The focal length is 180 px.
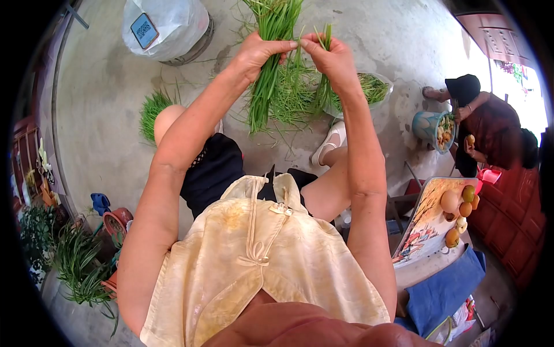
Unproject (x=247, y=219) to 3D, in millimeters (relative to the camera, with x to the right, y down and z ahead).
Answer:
(-52, 81, 281)

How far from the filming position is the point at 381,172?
31.0 centimetres

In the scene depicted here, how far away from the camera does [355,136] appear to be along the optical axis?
302 mm

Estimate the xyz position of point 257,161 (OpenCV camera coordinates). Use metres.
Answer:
(-0.104, -0.041, 0.826)

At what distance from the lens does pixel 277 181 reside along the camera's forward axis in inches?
22.44

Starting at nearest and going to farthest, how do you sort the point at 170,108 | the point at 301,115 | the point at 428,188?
the point at 170,108, the point at 428,188, the point at 301,115

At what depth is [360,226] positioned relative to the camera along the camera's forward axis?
0.28 m

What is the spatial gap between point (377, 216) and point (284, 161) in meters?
0.61

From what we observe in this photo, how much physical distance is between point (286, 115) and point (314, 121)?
0.14 metres

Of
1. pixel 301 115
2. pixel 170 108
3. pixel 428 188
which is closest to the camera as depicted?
pixel 170 108

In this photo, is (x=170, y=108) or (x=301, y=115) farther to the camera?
(x=301, y=115)

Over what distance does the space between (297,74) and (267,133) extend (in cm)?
31.1

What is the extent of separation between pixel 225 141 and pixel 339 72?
397 mm

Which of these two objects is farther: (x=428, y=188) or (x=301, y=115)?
(x=301, y=115)

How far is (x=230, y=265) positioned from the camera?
0.637ft

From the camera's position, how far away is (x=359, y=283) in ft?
0.59

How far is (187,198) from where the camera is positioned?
0.41 meters

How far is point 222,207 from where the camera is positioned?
0.27 m

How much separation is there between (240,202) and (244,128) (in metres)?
0.54

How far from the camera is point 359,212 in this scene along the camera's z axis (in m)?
0.31

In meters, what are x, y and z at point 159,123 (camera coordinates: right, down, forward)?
(-0.248, -0.096, 0.296)

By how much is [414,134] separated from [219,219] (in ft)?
3.77
